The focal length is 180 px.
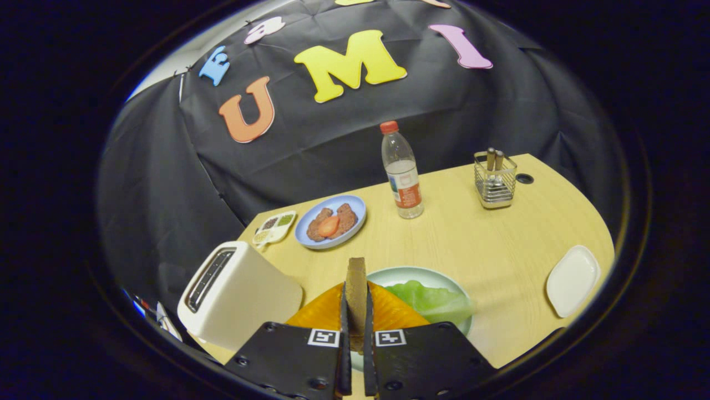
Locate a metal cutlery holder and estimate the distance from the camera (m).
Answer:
(495,180), 0.303 m

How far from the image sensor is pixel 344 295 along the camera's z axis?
0.362 ft

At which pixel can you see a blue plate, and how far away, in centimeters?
[355, 206], 50.6 centimeters

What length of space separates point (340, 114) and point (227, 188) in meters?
0.75

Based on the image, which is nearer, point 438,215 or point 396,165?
point 396,165

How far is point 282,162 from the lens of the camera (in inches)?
28.25

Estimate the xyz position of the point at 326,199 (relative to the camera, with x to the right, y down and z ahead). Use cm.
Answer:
(-12.3, -1.6, 64.1)

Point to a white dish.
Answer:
[573,280]

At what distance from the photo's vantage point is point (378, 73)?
0.48 metres

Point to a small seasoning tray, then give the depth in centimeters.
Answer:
(274,226), 55.4 centimeters

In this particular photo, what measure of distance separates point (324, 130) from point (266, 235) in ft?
1.61

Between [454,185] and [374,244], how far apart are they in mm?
288

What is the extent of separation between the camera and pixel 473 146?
583mm

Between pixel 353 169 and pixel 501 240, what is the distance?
1.964 feet

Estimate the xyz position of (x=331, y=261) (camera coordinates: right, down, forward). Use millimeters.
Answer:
(-62, 147, 368)

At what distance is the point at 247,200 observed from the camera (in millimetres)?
834

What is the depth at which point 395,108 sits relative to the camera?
1.815 feet

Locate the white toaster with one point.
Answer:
[238, 294]

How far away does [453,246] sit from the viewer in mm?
293

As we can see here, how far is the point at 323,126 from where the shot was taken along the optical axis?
62.8 cm

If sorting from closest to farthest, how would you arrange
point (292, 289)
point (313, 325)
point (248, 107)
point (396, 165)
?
point (313, 325) < point (292, 289) < point (396, 165) < point (248, 107)

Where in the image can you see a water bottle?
(402, 172)

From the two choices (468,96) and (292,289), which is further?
(468,96)
